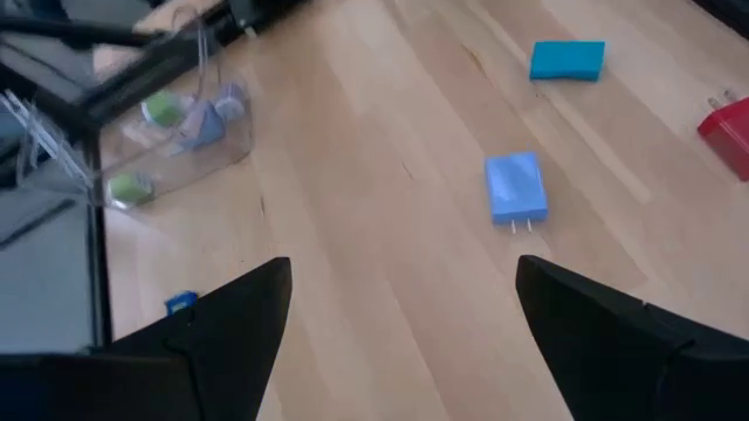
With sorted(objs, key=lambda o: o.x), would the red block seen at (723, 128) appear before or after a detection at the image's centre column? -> after
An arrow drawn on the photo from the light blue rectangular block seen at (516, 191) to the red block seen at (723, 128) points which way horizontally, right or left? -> right
